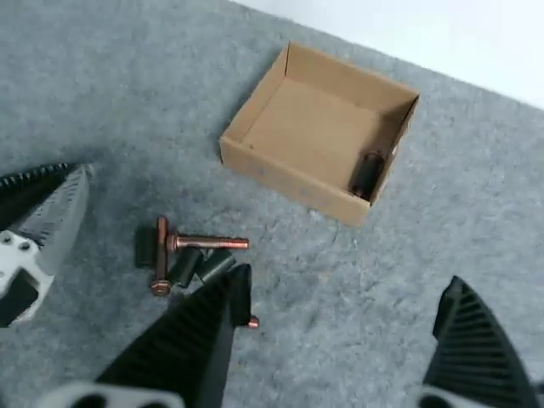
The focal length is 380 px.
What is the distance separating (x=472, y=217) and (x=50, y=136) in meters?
0.443

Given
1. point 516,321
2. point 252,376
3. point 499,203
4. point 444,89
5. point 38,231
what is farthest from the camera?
point 444,89

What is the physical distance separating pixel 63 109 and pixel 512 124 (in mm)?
507

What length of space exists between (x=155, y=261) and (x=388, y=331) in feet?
0.704

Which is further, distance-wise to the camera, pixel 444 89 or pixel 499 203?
pixel 444 89

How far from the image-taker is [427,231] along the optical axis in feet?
1.249

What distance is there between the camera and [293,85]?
17.68 inches

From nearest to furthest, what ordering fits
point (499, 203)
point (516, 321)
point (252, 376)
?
1. point (252, 376)
2. point (516, 321)
3. point (499, 203)

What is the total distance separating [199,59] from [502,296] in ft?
1.355

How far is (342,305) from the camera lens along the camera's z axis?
34.3 cm

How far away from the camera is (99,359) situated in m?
0.313

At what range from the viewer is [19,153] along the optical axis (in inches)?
15.39

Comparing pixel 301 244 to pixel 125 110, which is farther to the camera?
pixel 125 110

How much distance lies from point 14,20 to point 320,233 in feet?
1.512

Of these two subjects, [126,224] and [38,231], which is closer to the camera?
[38,231]

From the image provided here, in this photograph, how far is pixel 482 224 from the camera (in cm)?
38.8

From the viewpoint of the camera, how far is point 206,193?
1.256 ft

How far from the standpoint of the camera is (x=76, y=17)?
0.480 metres

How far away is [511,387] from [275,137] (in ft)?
1.189

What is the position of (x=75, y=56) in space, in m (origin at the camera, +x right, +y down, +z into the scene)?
(-0.242, -0.173, 0.451)

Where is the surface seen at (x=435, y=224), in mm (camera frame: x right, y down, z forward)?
(154, 20, 385)

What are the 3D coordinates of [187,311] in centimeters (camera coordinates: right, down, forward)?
(-2.5, 2.8, 10.0)

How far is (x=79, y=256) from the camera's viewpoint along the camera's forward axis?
1.143 ft
